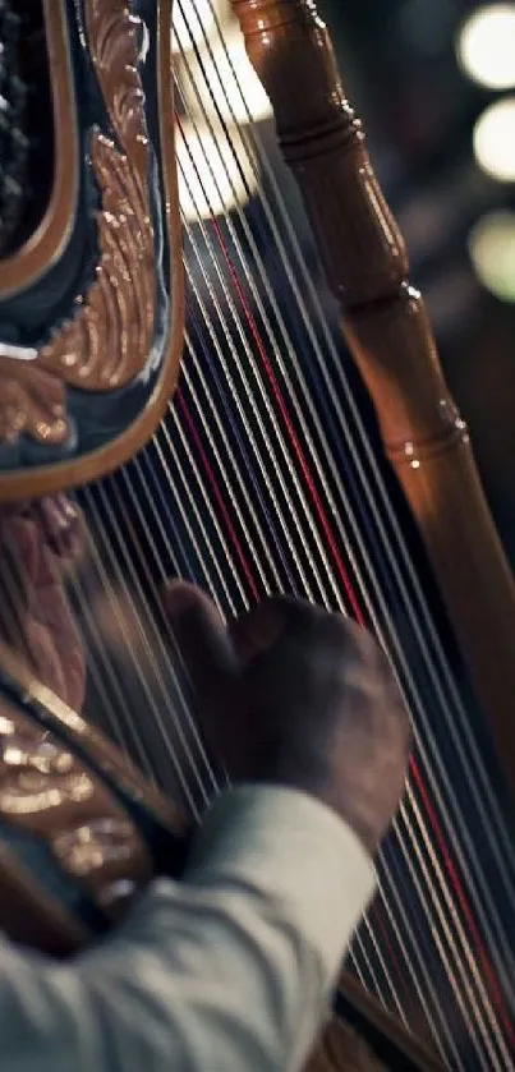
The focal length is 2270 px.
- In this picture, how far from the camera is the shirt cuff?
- 111.3 centimeters.
